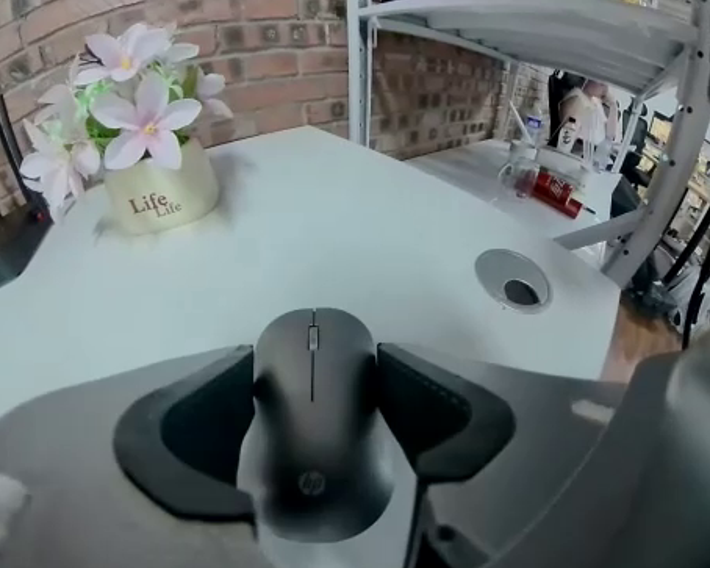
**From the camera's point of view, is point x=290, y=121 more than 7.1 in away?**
yes

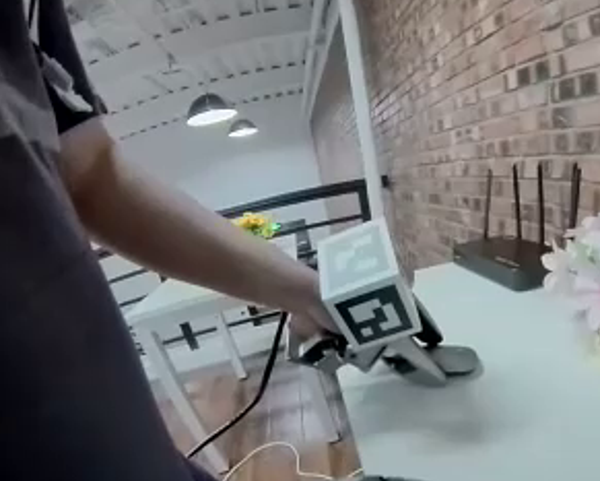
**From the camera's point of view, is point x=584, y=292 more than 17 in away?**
no

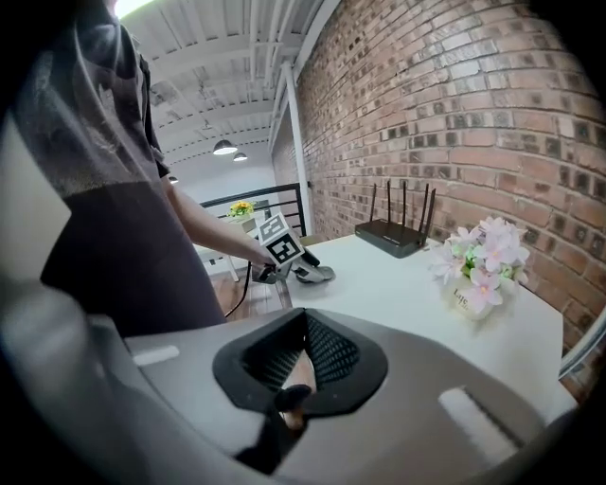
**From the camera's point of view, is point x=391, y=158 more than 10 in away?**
yes

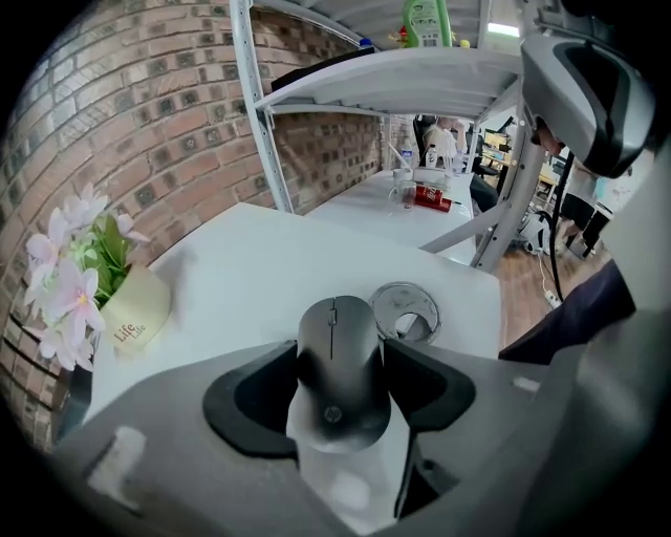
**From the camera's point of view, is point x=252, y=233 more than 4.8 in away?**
yes

